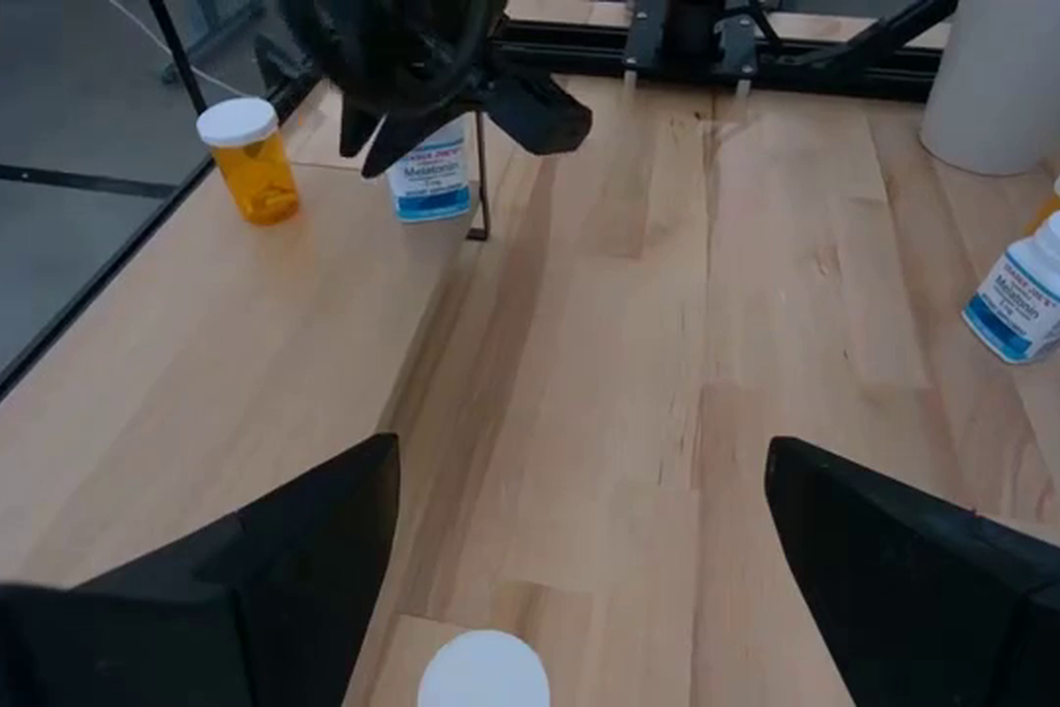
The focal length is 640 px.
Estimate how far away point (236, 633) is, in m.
0.057
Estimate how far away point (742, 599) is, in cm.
30.2
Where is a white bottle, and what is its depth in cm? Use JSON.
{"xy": [1047, 285], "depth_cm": 35.2}
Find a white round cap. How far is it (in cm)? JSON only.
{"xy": [483, 674], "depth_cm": 22.0}
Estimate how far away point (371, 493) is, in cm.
9.0
